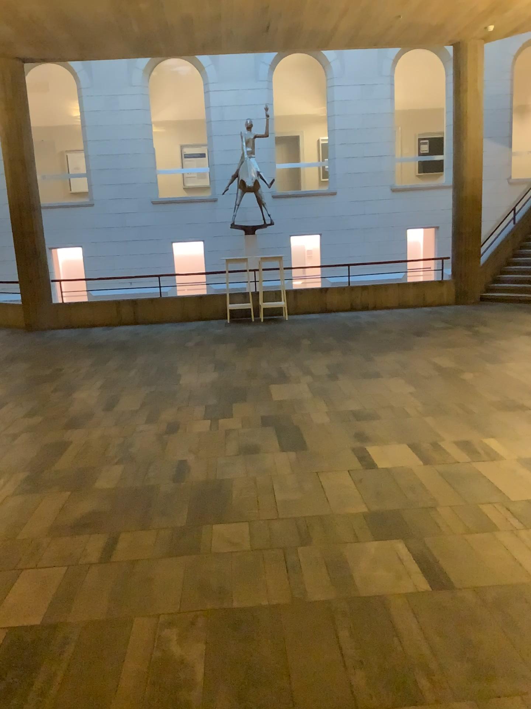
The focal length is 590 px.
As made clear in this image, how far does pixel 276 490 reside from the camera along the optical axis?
3617 millimetres

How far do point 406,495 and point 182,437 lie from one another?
1910 mm

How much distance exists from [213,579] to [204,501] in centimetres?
83

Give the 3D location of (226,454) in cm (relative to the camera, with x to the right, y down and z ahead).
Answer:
(-27, 78, 425)

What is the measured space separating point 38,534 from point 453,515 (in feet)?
7.36

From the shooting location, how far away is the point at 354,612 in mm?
2408

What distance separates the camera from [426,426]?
4590 millimetres

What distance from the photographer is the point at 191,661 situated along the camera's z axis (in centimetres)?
217

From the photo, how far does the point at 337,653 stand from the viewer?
85.7 inches

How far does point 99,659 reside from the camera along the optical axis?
2.21 metres

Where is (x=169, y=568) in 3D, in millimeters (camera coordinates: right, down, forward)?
(-456, 1052, 2799)

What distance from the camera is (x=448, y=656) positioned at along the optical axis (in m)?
2.14

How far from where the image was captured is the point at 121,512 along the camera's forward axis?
339 centimetres

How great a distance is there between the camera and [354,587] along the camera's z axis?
8.47 ft

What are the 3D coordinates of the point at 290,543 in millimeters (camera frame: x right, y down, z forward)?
(132, 995, 2984)

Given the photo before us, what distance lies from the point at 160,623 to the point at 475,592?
133 cm
